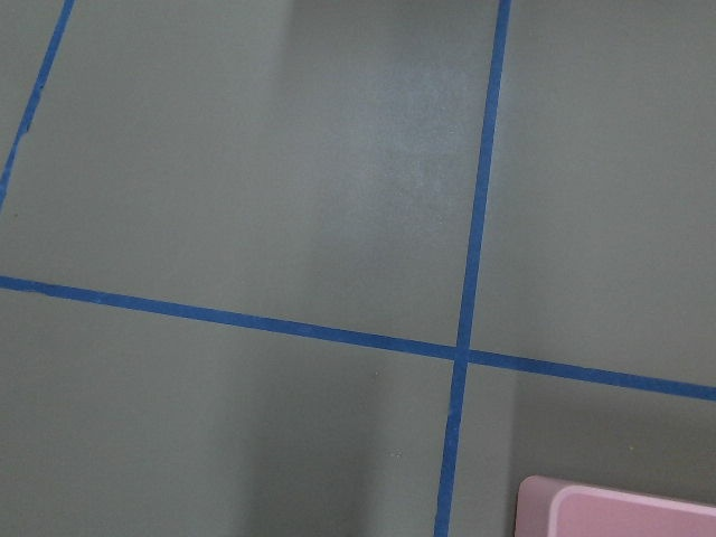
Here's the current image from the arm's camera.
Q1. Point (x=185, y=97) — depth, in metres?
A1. Looks like 0.446 m.

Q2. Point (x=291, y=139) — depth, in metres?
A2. Looks like 0.432 m.

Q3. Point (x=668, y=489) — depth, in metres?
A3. Looks like 0.358 m.

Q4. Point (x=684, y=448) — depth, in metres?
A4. Looks like 0.364 m.

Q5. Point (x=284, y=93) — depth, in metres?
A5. Looks like 0.443 m.

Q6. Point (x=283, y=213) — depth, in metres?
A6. Looks like 0.417 m.

